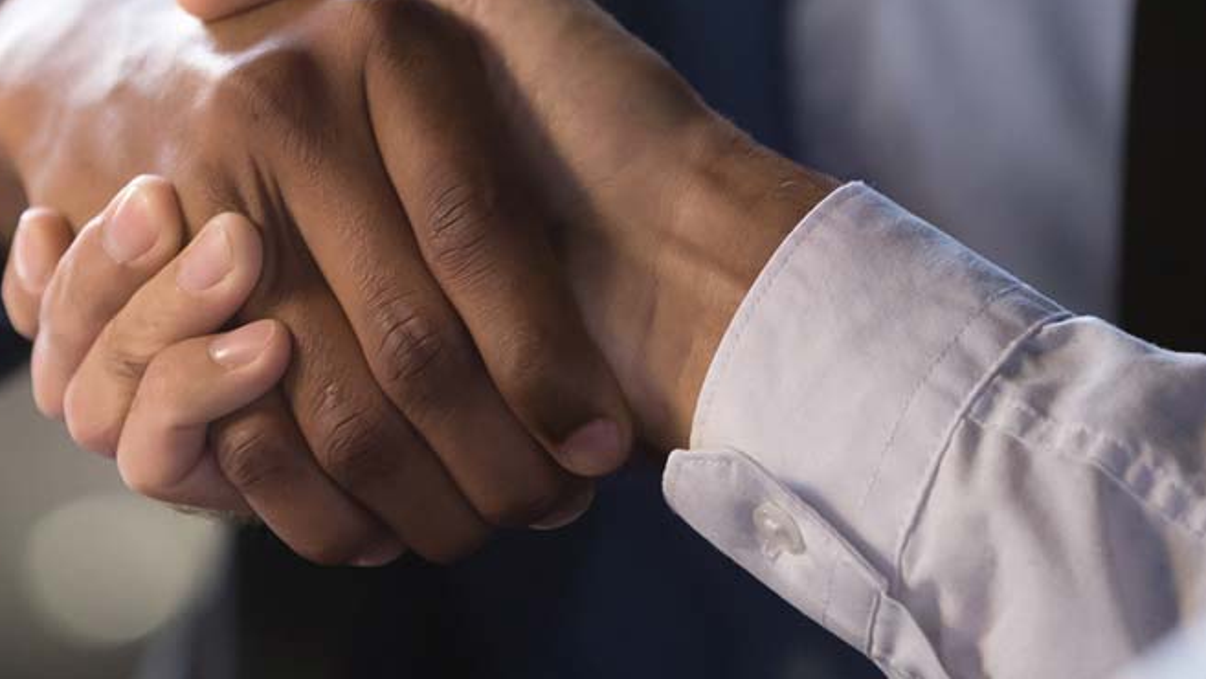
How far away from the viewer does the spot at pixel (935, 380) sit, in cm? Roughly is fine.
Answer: 55 centimeters
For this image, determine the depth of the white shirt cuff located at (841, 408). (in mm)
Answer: 564 millimeters
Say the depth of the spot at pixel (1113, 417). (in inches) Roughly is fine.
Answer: 21 inches
